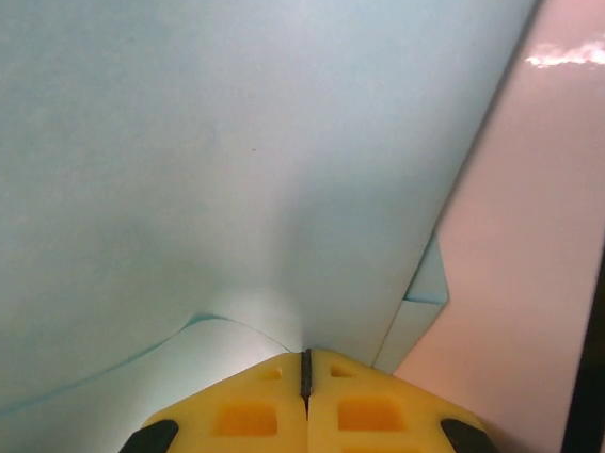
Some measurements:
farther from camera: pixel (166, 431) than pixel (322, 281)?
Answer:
No.
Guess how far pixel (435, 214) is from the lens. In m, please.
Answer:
Roughly 0.06 m.
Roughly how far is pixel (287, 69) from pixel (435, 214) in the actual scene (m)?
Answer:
Roughly 0.03 m.
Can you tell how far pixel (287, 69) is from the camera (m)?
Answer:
Roughly 0.07 m.
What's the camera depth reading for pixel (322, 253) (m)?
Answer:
Roughly 0.08 m.
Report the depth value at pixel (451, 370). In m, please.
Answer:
Roughly 0.06 m.
